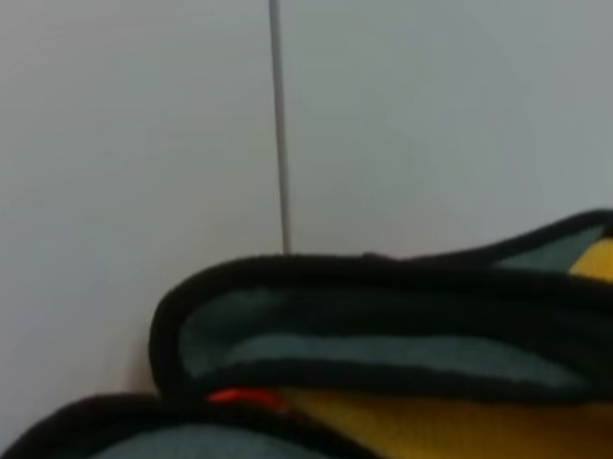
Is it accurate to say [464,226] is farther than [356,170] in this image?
Yes

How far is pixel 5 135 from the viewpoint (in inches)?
9.46

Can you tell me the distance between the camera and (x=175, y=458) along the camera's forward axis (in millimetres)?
244

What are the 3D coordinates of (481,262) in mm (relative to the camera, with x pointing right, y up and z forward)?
(55, -10, 311)

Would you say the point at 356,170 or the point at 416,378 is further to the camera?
the point at 356,170

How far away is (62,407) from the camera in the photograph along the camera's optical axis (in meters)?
0.273

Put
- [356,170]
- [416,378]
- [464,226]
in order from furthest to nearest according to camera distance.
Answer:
[464,226]
[356,170]
[416,378]

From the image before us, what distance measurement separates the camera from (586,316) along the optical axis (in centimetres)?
24.6

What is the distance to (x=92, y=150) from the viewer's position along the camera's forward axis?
0.264m

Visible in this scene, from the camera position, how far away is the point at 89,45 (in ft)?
0.831

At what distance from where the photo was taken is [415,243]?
42.4cm

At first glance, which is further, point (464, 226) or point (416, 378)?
point (464, 226)

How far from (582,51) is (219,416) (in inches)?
13.73

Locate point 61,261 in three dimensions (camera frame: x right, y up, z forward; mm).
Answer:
(-68, -9, 265)

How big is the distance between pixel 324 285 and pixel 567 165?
30.3cm

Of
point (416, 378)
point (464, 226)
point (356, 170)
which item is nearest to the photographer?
point (416, 378)

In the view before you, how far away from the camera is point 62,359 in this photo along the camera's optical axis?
27.5cm

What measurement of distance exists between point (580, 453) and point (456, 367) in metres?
0.035

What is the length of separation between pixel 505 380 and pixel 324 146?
0.137 meters

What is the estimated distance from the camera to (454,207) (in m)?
0.445

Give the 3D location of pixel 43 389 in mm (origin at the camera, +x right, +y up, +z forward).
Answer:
(-74, -45, 272)

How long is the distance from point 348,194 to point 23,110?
0.157 m

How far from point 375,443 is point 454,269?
0.050 meters
